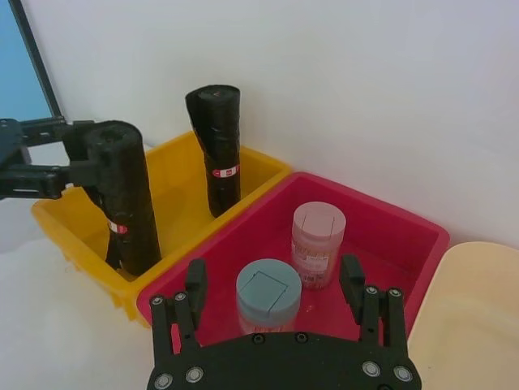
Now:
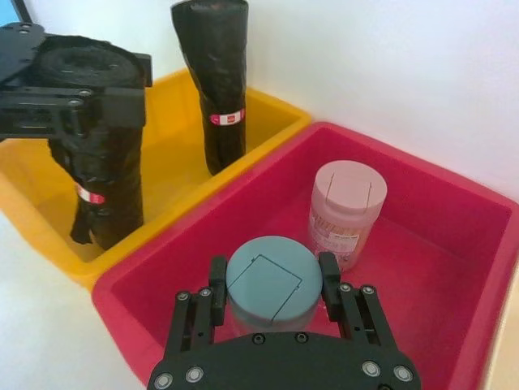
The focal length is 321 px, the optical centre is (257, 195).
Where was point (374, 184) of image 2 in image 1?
[336, 218]
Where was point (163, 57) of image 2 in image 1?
[171, 124]
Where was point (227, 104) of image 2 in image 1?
[226, 162]
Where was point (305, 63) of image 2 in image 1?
[284, 129]
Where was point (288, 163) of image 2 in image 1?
[274, 205]
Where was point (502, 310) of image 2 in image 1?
[424, 301]
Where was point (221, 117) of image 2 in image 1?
[221, 171]
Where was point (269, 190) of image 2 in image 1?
[260, 226]
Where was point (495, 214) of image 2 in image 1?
[428, 236]
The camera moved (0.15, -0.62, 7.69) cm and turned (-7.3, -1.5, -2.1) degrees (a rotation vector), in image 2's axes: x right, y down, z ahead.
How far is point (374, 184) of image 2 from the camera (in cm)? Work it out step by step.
Same point in image 1: (336, 218)
Lens distortion: small
With the camera's turn undone = (336, 218) rotated by (7.3, 1.5, 2.1) degrees = (345, 180)
Disparity in x = 345 − 374 = -29 px
Pixels from centre = 345 − 257 = 88 px
Depth = (focal length × move right − pixels from centre × move ahead) ÷ disparity = (321 × 0.15 − 88 × 7.69) ÷ (-29) = (48.15 − 676.72) ÷ (-29) = -628.57 ÷ (-29) = 21.7 cm
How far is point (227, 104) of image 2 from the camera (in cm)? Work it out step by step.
Same point in image 1: (226, 162)
Lens distortion: small
With the camera's turn undone = (226, 162) rotated by (7.3, 1.5, 2.1) degrees = (236, 119)
Disparity in y = 119 − 104 = 15 px
Pixels from centre = 119 − 195 = -76 px
Depth = (focal length × move down − pixels from centre × move ahead) ÷ disparity = (321 × (-0.62) − (-76) × 7.69) ÷ 15 = (-199.02 − (-584.44)) ÷ 15 = 385.42 ÷ 15 = 25.7 cm
